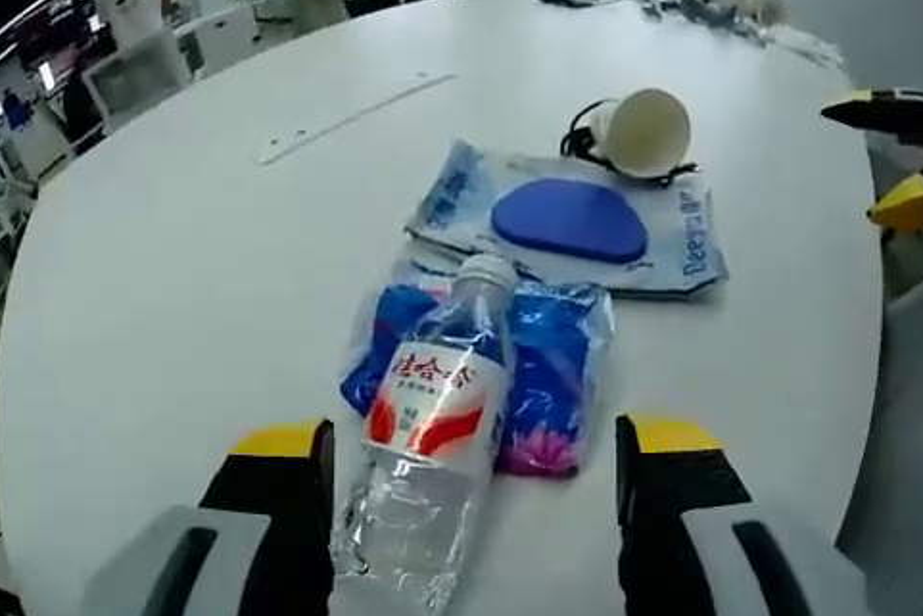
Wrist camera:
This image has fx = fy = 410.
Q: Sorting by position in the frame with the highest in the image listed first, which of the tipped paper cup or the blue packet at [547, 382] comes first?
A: the tipped paper cup
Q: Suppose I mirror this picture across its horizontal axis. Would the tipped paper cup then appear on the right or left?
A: right
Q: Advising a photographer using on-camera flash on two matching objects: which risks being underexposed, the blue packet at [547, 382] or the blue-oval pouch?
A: the blue-oval pouch
